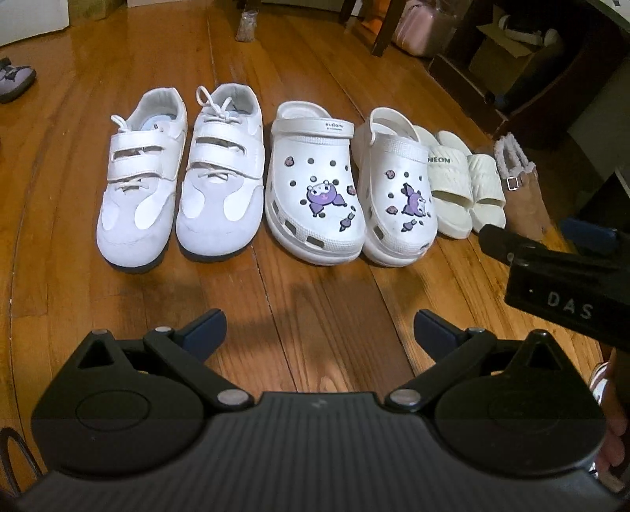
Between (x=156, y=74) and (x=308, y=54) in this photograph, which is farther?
(x=308, y=54)

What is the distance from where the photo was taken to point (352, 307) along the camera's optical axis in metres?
0.32

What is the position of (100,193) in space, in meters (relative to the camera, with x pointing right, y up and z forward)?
(-0.274, 0.069, 0.286)

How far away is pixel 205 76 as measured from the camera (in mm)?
446

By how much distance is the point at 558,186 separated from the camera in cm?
70.3

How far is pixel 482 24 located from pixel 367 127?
0.76 meters

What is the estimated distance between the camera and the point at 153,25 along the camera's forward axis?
1.697 feet

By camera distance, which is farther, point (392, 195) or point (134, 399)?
point (392, 195)

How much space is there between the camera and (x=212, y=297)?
278 millimetres

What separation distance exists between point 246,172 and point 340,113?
0.28 meters

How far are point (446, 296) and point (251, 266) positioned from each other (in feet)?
0.83

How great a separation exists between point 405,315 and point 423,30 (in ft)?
3.09

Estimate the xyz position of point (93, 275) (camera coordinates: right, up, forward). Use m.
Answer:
(-0.242, -0.028, 0.243)

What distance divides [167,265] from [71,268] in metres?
0.12

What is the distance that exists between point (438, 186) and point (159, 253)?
358mm

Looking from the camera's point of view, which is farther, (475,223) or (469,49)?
(469,49)

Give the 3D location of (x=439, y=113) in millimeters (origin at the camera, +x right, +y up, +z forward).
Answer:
(294, 336, 632)

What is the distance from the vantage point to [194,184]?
0.877 feet

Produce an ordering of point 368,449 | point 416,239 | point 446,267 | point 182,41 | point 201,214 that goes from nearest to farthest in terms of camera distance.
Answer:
point 368,449 < point 201,214 < point 416,239 < point 446,267 < point 182,41

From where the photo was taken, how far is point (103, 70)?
389 millimetres

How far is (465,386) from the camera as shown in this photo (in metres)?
0.06

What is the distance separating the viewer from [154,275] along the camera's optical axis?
26.8 cm

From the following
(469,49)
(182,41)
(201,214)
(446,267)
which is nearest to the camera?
(201,214)
